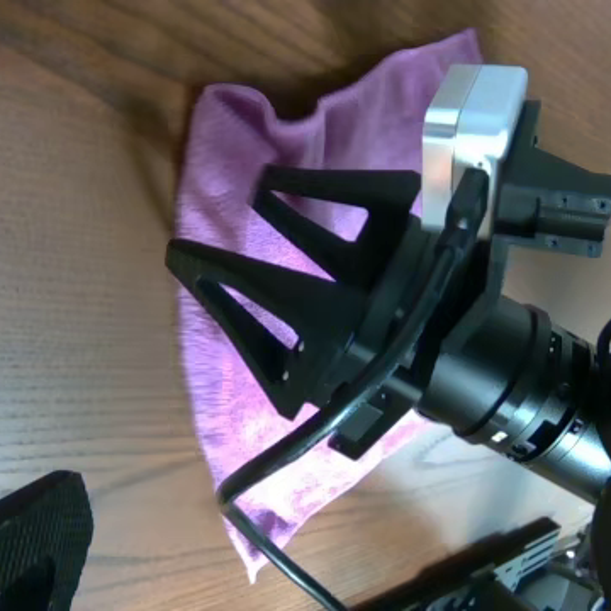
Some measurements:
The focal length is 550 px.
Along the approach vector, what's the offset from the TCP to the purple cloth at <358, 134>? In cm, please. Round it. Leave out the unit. 25
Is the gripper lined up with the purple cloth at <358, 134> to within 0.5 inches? Nope
